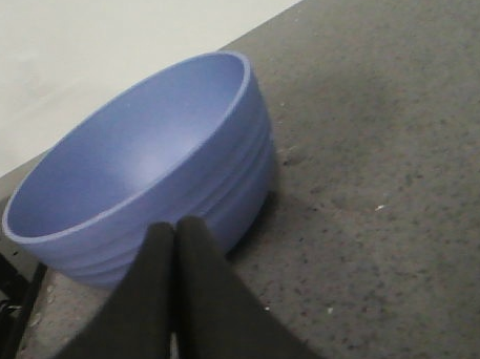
| jaw tips to the light blue bowl at x=163, y=154 forward along the gripper's pointing direction | 8.1 inches |
| sideways offset of the light blue bowl at x=163, y=154 from fingertips | 0.3 inches to the left |
